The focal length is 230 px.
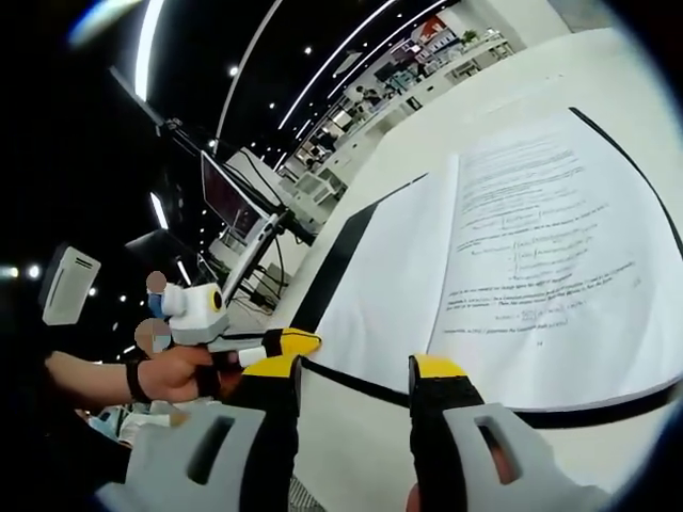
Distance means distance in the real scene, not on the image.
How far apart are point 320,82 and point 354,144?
3674 mm

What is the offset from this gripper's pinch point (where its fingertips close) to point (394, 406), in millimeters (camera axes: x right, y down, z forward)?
(27, 42, 10)

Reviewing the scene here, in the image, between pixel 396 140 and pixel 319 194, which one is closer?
pixel 396 140

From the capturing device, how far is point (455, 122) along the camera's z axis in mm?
389

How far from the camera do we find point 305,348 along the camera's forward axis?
0.812ft

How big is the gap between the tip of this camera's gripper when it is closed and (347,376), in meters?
0.082

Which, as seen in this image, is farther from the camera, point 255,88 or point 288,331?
point 255,88

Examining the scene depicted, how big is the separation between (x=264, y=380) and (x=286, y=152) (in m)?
5.679

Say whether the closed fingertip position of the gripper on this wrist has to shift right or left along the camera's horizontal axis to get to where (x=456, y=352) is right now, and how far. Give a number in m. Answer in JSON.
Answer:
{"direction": "right", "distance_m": 0.061}

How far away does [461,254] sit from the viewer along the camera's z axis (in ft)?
0.548

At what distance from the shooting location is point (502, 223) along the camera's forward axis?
0.148 metres

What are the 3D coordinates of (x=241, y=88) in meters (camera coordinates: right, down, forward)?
(-1.833, -2.927, 2.628)

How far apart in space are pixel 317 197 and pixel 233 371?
3.282m

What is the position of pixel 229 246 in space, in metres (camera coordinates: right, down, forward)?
(-2.882, -0.346, 4.856)

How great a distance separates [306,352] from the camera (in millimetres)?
249

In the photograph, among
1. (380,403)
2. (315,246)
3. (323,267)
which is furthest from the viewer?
(315,246)

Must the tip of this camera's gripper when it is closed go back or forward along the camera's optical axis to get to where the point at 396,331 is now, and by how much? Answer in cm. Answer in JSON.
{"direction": "forward", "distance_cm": 4.9}

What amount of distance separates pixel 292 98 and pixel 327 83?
3.486 ft

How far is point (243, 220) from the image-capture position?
568 millimetres

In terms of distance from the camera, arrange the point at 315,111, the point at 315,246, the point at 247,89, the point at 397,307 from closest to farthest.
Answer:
the point at 397,307
the point at 315,246
the point at 247,89
the point at 315,111

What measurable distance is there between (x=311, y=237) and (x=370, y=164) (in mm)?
327

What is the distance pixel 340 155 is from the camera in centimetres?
258.5

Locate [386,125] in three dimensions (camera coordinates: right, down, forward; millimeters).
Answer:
(491, -1834, 2618)

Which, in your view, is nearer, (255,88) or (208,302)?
(208,302)

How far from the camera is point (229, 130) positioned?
339.3 centimetres

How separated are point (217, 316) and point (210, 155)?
0.394 meters

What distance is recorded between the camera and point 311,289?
0.407 metres
